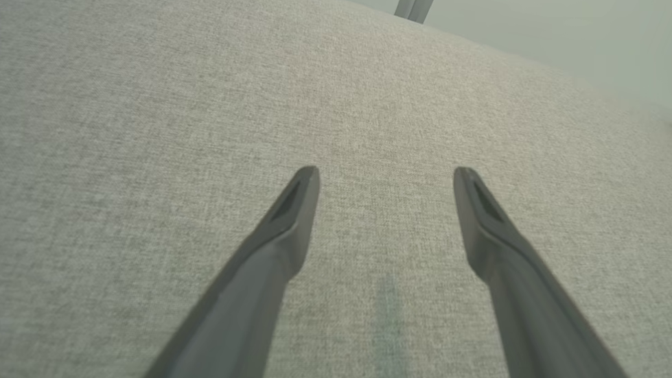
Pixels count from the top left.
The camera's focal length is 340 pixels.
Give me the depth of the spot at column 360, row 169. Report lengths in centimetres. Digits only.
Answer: 16.5
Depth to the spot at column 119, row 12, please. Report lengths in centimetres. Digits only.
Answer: 19.3
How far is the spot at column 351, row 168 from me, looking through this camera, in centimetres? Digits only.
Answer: 16.4
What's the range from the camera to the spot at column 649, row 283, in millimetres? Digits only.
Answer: 166
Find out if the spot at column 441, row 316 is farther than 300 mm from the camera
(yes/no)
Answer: No
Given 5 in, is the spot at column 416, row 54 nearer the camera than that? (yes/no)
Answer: No
